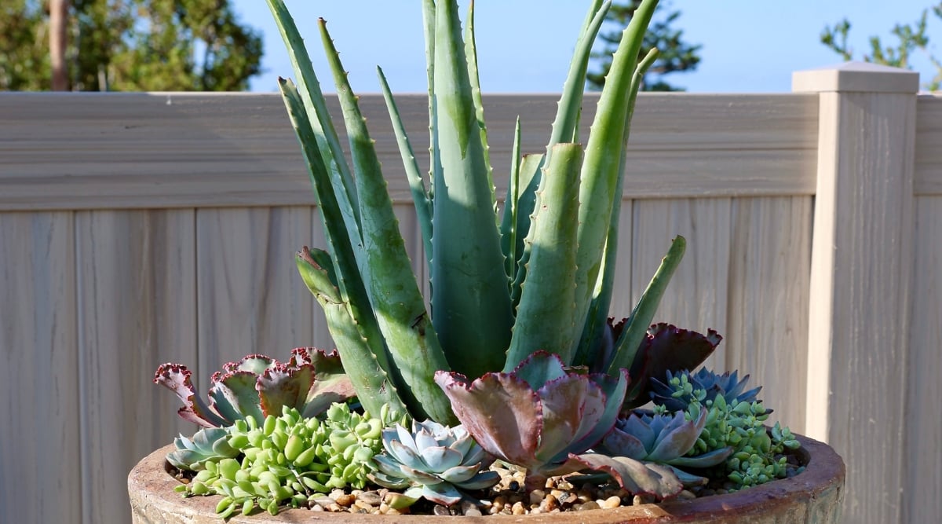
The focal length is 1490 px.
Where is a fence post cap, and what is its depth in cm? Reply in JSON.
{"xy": [856, 79], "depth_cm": 189.3}
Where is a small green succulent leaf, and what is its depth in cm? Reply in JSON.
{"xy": [551, 264], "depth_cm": 104.0}
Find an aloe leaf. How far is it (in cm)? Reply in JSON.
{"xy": [390, 265], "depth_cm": 107.0}
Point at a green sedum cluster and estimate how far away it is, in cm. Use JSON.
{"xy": [288, 460], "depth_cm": 107.1}
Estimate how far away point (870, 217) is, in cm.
192.5
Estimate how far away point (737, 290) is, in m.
1.91
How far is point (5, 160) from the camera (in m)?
1.58
